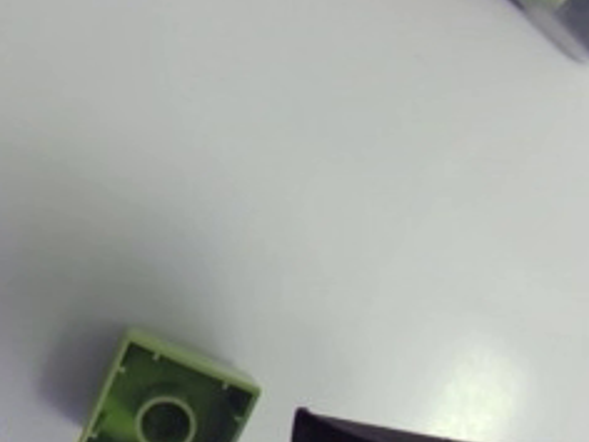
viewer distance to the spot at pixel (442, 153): 0.153 m.
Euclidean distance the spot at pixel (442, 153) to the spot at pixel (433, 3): 0.045 m.
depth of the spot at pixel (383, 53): 0.152 m.
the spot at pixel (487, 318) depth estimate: 0.152 m.
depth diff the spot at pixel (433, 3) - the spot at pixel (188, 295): 0.022 m.
